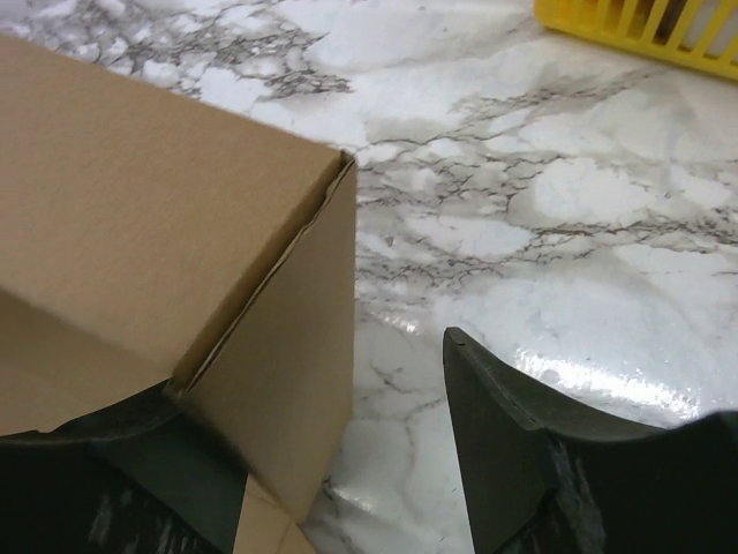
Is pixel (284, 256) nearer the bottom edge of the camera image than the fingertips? no
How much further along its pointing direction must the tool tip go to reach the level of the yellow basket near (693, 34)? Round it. 18 centimeters
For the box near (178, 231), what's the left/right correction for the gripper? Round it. 3 centimeters to the left
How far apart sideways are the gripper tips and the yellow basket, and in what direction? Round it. 19 centimeters to the right
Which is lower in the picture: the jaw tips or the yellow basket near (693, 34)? the jaw tips
